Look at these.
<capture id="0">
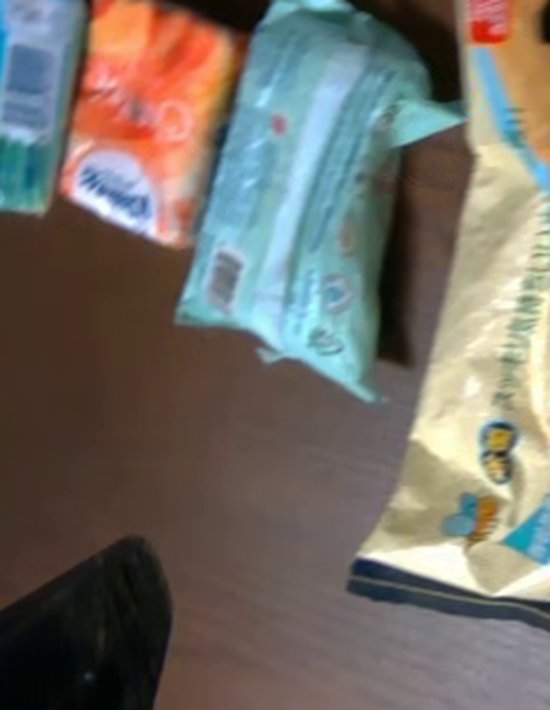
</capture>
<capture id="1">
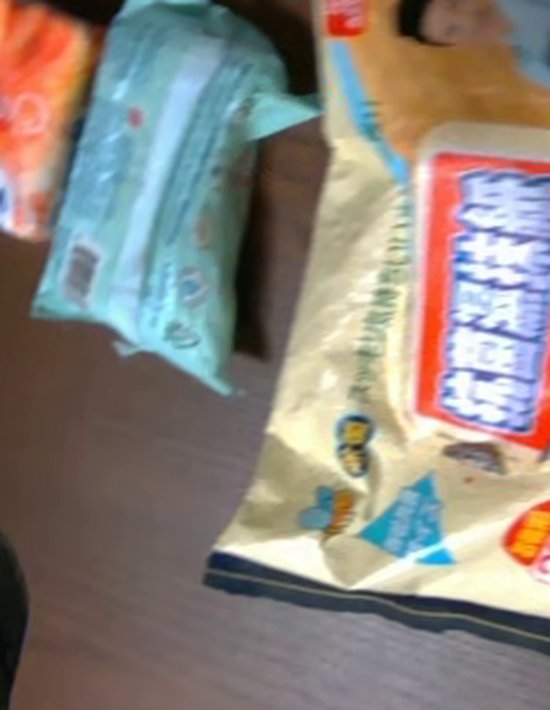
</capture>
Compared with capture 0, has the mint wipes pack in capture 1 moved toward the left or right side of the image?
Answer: left
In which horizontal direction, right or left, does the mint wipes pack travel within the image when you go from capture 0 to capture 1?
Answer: left
